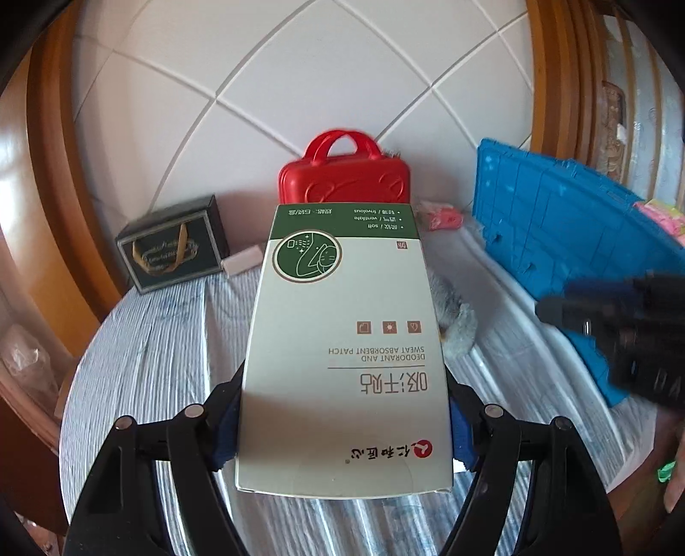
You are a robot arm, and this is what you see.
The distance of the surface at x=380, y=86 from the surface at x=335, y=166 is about 32.3 cm.
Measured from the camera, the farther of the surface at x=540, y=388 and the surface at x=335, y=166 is the surface at x=335, y=166.
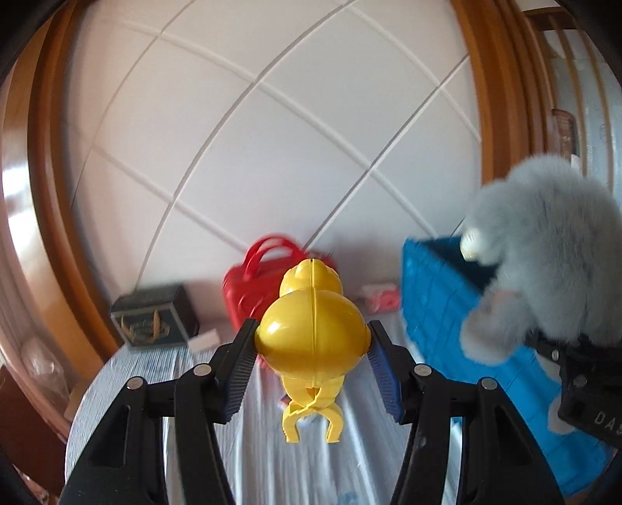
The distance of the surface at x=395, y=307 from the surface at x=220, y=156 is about 68.6 cm.
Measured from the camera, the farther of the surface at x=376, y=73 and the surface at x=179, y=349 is the surface at x=179, y=349.
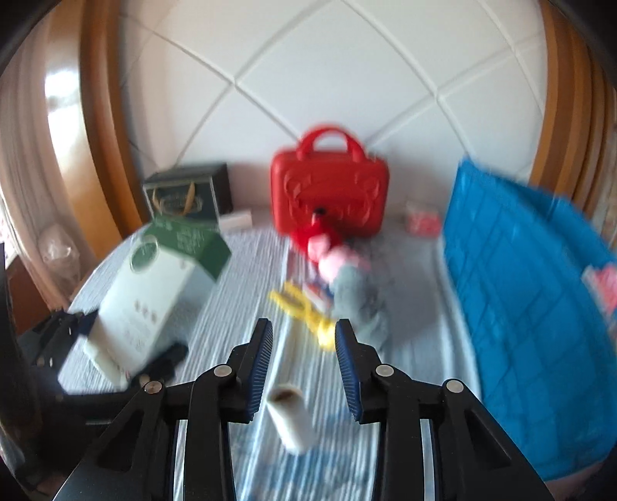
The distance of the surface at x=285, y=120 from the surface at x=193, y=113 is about 29.9 cm.
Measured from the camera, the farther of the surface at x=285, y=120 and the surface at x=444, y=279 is the surface at x=285, y=120.
